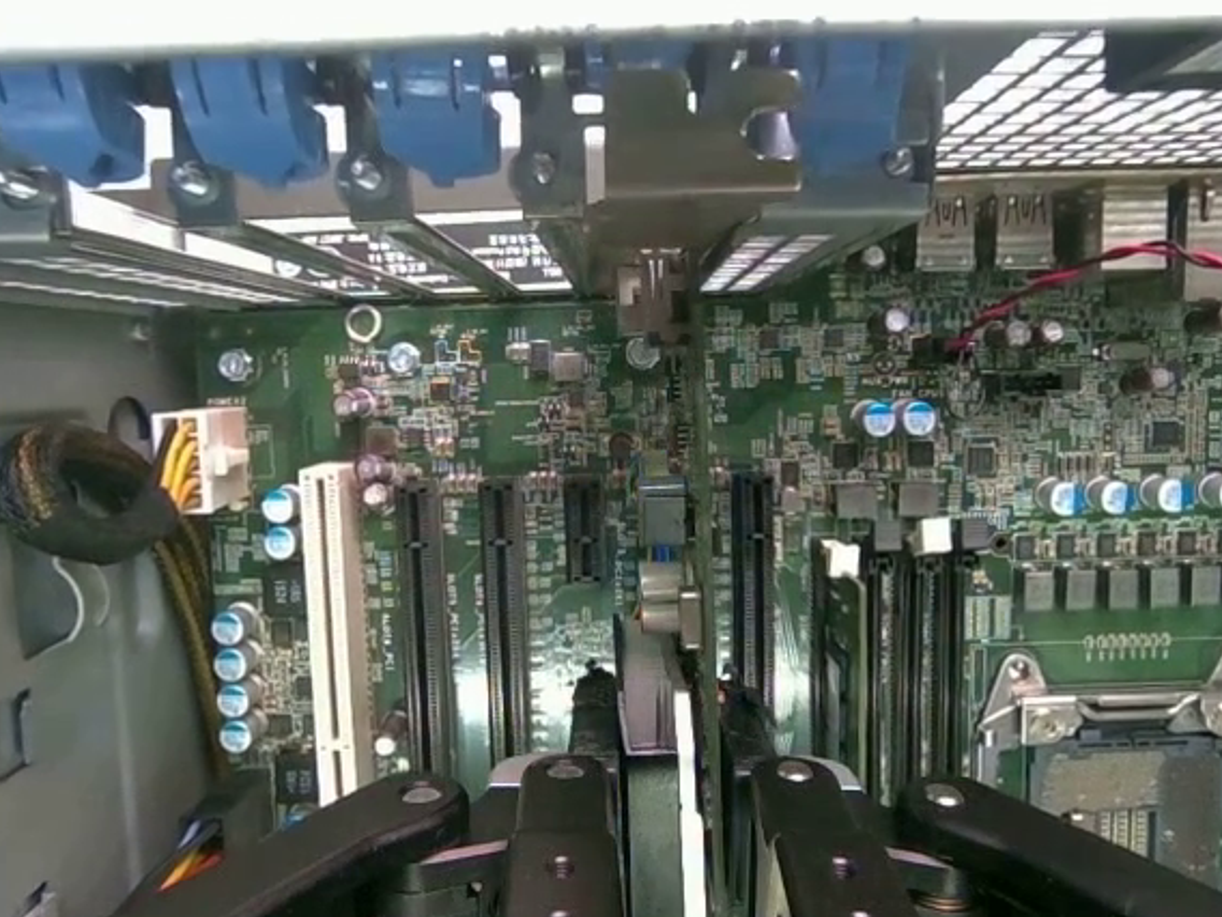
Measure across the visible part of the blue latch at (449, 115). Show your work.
Actual size ≈ 1.2 cm
Opposite edges: (377, 123), (495, 111)
Size in the image = √((495 − 377)² + (123 − 111)²) = 119 px
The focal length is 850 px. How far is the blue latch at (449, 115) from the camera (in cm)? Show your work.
Depth = focal length × actual size / size in the image = 850 × 1.2 / 119 = 8.6 cm
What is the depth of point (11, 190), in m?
0.096
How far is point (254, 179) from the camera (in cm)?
9.1
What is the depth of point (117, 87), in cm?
8.9
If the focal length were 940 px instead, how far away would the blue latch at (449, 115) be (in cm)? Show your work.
Depth = focal length × actual size / size in the image = 940 × 1.2 / 119 = 9.5 cm
